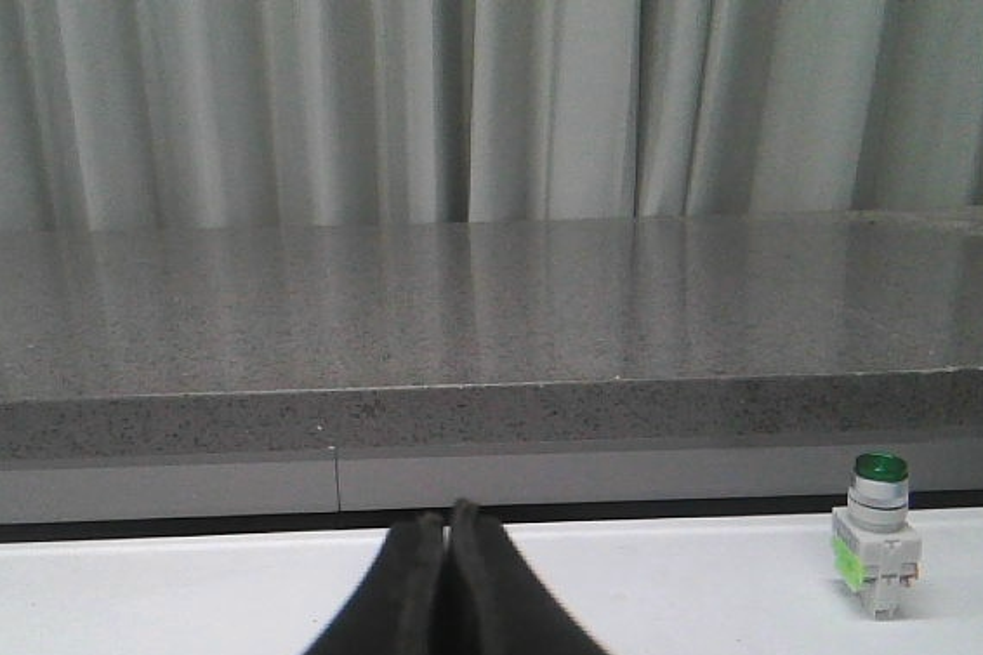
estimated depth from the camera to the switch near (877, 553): 16.7 in
